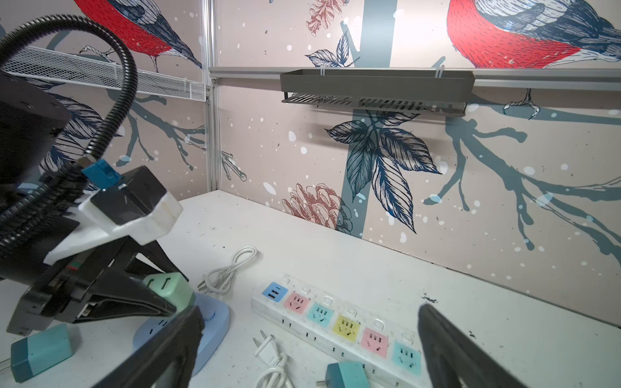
How much does the wrist need to advance for the fingertips to be even with the blue socket block near (275, 291)? In meters, please. Number only.
0.199

How much do I need to move up or down, in my own frame, to center the gripper on the teal plug near (50, 348)? In meters, please. Number only. Count up as positive.
-0.188

What's the horizontal offset of the teal plug near (50, 348) from the tool tip in this view? In meters, please. Number only. Positive means right.
-0.308

how far is the blue socket block near (275, 291) off the gripper centerline, left or right? In meters, please. Number only. Count right as positive.
-0.056

find the forward offset of the teal plug near (50, 348) from the fingertips along the approach axis
In meters, please. Number only.
0.095

